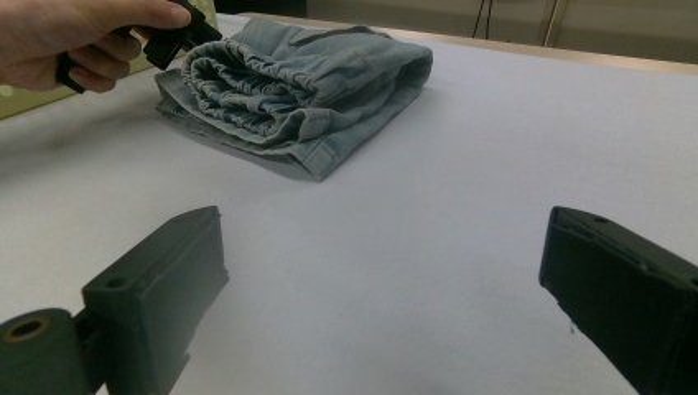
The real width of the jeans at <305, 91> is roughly 15.9 centimetres.
